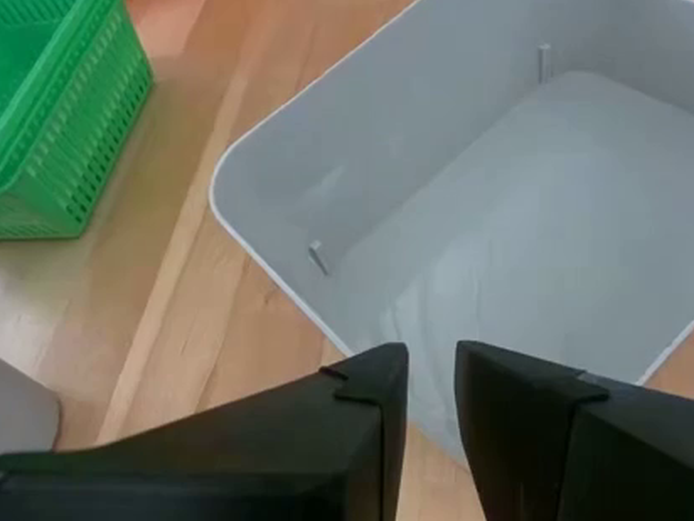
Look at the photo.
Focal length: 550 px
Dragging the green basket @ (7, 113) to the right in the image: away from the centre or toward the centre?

toward the centre

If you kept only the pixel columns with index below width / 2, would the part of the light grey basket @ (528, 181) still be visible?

no

